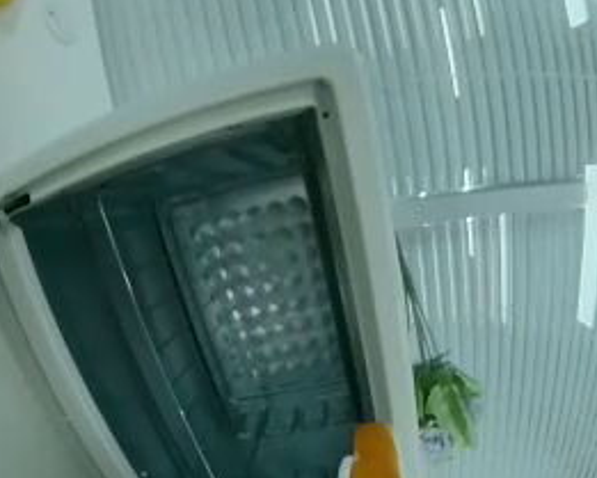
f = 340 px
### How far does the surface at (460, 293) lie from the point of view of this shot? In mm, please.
approximately 470 mm

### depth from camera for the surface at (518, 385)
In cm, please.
approximately 48.8 cm

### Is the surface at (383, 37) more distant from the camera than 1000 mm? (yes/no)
no

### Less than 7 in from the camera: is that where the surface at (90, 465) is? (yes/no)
no

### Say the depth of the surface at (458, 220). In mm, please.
approximately 450 mm

